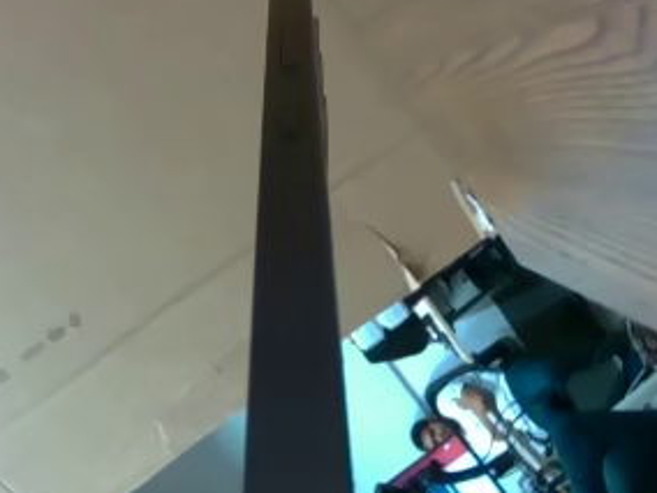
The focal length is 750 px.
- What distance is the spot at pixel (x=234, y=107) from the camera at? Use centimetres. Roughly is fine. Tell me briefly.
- Seen from the camera, the spot at pixel (x=234, y=107) lies at a depth of 81 centimetres.
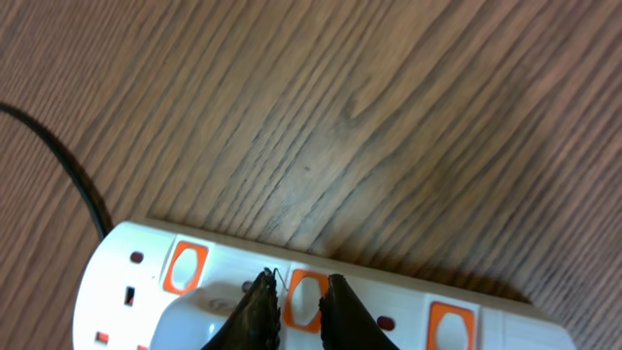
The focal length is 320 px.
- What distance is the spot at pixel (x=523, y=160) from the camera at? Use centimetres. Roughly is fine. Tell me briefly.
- Seen from the camera, the spot at pixel (x=523, y=160) lies at a depth of 13 centimetres.
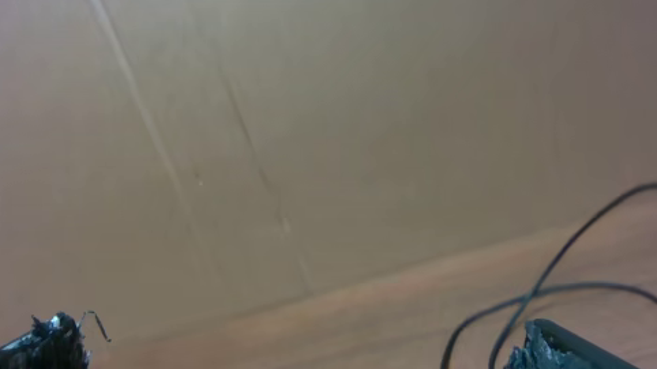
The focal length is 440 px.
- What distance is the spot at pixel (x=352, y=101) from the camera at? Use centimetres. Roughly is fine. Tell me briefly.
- Seen from the camera, the spot at pixel (x=352, y=101) lies at a depth of 61 centimetres.
